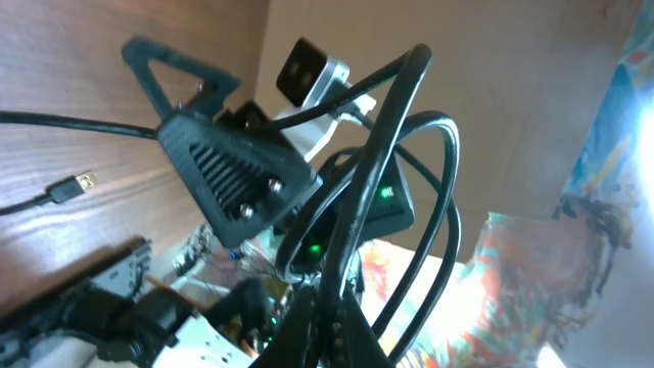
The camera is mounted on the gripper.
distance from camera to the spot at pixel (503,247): 244.2 centimeters.
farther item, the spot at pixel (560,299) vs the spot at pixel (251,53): The spot at pixel (560,299).
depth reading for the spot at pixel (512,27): 69.2 centimeters.
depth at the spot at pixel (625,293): 225.9 centimeters.
